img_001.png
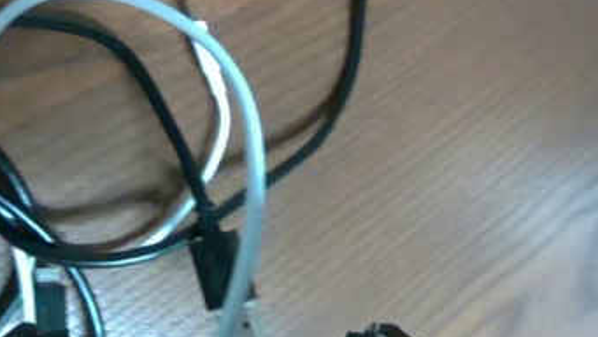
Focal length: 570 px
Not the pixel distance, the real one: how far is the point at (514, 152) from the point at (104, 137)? 0.203 m
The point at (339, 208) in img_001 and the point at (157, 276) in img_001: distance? 0.079 m
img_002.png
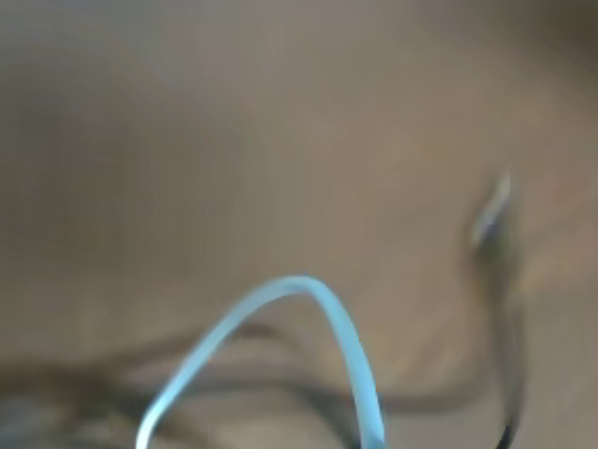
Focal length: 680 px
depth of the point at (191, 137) 0.308 m
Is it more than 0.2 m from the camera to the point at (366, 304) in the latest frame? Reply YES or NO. YES
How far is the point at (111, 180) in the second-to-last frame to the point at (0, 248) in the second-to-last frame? 0.038 m
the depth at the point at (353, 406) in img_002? 0.283 m
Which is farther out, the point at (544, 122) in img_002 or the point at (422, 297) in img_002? the point at (544, 122) in img_002
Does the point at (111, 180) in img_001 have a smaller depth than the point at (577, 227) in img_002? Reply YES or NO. YES
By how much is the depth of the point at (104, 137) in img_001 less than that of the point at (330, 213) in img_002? 0.139 m
